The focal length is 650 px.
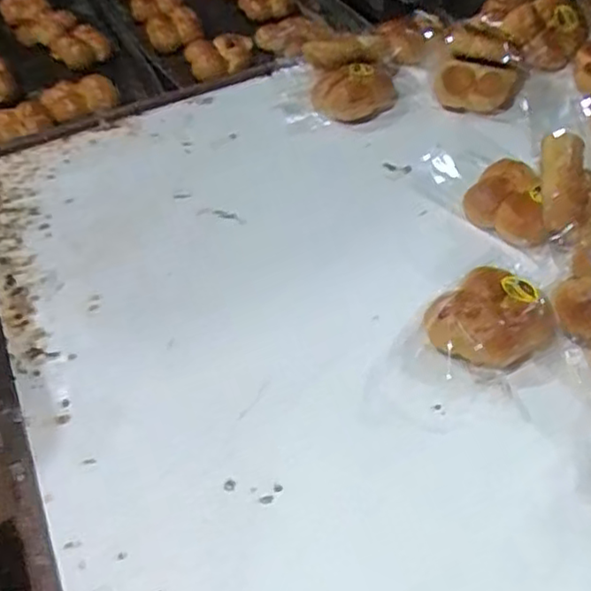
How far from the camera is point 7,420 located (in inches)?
24.47

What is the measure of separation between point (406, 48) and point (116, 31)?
662mm

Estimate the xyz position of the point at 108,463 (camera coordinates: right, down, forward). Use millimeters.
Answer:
(-172, 154, 601)

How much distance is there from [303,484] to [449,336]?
0.646ft

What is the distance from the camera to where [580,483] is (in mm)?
546

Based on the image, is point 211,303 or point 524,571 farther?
point 211,303

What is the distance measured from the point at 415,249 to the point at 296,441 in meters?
0.279

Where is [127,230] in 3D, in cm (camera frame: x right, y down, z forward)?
(-21.0, -8.1, 81.7)

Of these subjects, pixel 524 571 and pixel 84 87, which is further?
pixel 84 87

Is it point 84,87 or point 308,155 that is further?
point 84,87

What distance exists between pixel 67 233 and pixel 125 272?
0.381 ft

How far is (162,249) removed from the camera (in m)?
0.782

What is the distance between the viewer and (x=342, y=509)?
0.558 meters

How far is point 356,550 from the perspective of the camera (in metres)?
0.536

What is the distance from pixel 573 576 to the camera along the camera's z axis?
0.500m

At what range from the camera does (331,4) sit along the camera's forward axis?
4.297 ft

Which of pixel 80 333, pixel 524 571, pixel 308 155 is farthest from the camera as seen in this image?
pixel 308 155

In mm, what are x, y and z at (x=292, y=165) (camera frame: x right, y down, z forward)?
(-4, -172, 864)

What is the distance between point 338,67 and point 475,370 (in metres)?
0.530

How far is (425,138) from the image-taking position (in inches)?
34.16

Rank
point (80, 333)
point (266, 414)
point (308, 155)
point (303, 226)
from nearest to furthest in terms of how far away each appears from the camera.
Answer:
point (266, 414) → point (80, 333) → point (303, 226) → point (308, 155)

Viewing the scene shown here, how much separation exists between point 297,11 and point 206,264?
0.833 m

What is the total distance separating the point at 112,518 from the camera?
0.567 metres
